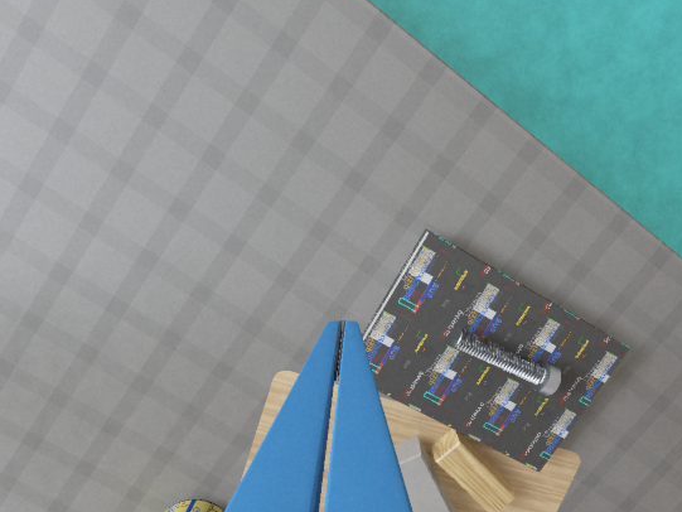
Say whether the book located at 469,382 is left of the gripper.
No
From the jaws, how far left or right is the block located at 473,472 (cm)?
Right: 9.3cm
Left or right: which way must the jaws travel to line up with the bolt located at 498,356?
Right
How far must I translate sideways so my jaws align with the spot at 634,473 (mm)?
Right: 253mm
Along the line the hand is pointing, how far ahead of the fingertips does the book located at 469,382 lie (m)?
0.113m
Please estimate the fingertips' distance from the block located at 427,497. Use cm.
26.5cm
